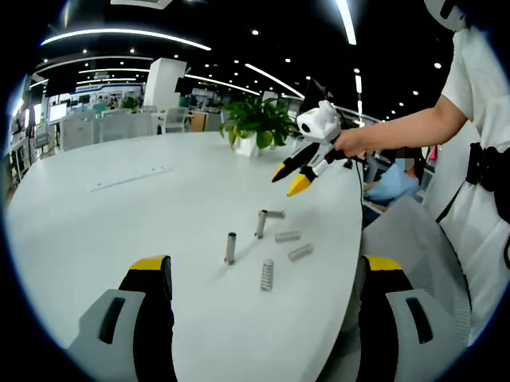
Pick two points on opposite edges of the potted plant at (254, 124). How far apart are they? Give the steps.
Real size ≈ 29.6 cm
Edge pixels: (227, 135), (286, 113)
Apparent size = √((286 - 227)² + (135 - 113)²) = 63 px
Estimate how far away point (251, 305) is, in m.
0.18
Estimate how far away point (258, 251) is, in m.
0.28
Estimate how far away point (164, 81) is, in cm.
374.6
